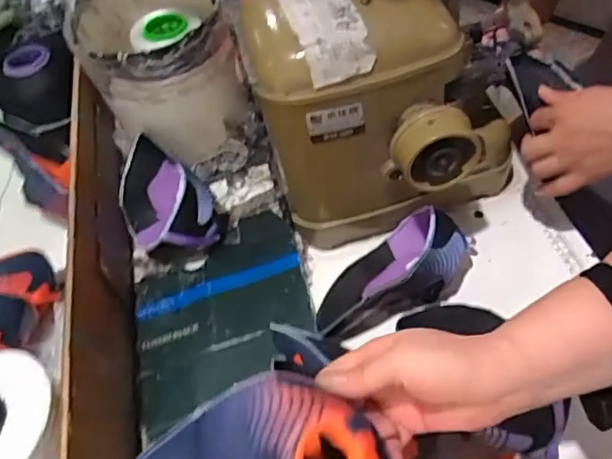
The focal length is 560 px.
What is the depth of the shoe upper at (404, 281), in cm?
62.9
